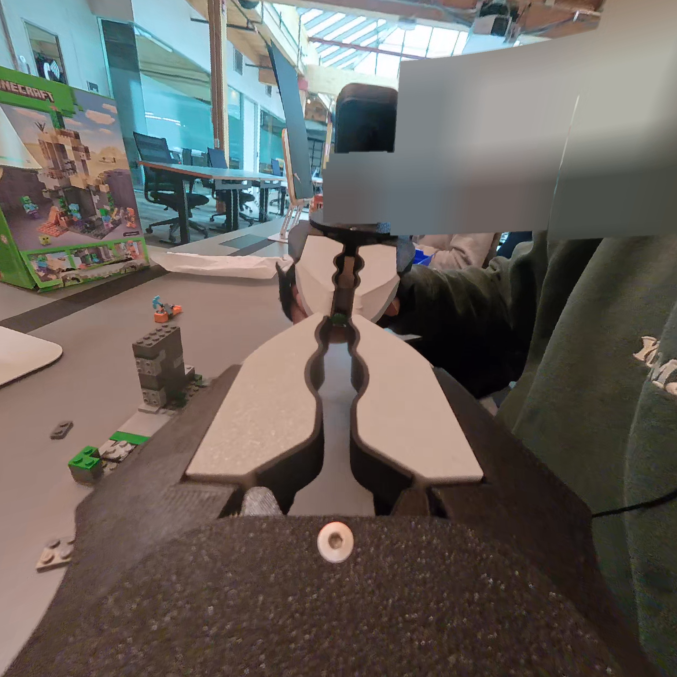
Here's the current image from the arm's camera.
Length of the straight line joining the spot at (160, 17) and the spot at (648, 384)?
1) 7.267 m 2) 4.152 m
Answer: 1)
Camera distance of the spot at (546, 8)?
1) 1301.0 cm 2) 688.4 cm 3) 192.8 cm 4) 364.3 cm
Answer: 4)
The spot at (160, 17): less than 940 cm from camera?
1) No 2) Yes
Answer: 2)
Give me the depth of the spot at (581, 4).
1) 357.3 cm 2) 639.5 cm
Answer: 1)
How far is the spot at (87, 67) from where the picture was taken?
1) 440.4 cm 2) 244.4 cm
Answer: 1)
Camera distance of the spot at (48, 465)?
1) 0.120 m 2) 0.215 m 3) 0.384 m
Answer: 2)
